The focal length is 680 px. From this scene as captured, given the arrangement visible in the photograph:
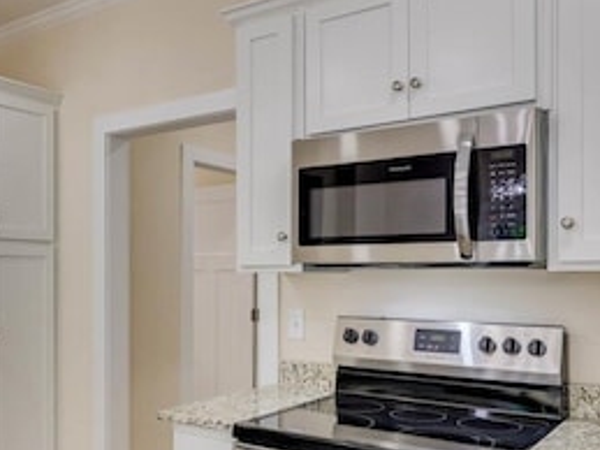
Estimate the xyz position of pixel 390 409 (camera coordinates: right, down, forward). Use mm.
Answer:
(287, 592, 2136)

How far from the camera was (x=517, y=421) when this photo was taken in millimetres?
1967

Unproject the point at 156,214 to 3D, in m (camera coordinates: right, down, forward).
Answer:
(-0.80, -0.05, 3.83)

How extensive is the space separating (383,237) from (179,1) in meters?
1.72

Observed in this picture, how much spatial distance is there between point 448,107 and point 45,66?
251 centimetres

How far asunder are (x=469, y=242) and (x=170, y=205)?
2.39 m

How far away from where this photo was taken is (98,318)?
3.34 meters

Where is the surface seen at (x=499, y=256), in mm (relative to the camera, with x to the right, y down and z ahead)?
(533, 90, 1847)

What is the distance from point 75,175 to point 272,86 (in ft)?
5.21

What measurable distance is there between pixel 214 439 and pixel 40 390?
5.73ft

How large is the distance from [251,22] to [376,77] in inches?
21.7

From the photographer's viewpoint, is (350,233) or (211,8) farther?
(211,8)

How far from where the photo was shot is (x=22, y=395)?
331 centimetres

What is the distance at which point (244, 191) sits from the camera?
2.41 meters

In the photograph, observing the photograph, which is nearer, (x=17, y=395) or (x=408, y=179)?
(x=408, y=179)

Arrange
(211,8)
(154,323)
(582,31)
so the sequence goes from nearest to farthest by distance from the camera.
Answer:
(582,31)
(211,8)
(154,323)

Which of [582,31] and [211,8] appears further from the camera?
[211,8]

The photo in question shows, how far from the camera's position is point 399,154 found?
2.03m

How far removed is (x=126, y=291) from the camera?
11.2 ft

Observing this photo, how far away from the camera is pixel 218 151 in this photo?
14.2 ft

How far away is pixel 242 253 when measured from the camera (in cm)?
242

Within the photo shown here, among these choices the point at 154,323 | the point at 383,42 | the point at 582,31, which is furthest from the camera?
the point at 154,323

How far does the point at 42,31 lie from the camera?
375 centimetres
